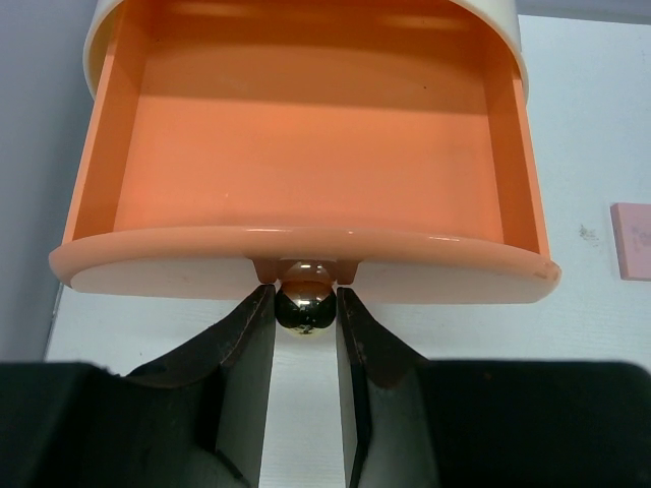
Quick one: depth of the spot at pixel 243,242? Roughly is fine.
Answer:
Approx. 0.11 m.
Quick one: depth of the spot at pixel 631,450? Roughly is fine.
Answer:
Approx. 0.03 m.
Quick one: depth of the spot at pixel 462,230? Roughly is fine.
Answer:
Approx. 0.18 m.
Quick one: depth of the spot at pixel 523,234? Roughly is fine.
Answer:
Approx. 0.17 m.
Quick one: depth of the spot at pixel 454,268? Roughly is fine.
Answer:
Approx. 0.12 m.
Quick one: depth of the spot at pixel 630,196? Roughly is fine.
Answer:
Approx. 0.39 m.
